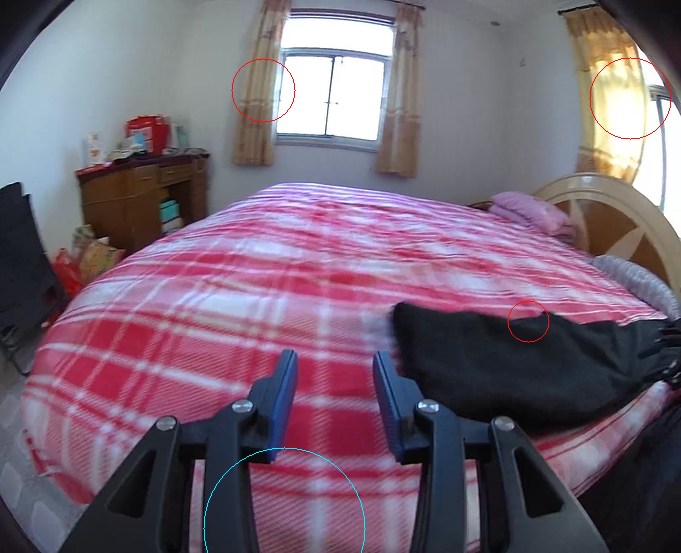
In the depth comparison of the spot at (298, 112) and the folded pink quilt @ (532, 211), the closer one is the folded pink quilt @ (532, 211).
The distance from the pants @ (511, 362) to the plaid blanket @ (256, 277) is 256 mm.
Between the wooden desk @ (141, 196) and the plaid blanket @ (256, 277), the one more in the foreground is the plaid blanket.
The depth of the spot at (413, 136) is 1883 mm.
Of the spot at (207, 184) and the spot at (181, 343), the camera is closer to the spot at (181, 343).
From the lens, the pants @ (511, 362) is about 177 mm away.
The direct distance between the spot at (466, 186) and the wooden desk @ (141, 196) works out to 2644 mm.
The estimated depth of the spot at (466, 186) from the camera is 2119 mm.
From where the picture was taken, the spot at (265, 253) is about 326 mm away.
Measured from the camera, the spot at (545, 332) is 216 mm away.
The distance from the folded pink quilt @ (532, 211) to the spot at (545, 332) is 1414 mm.
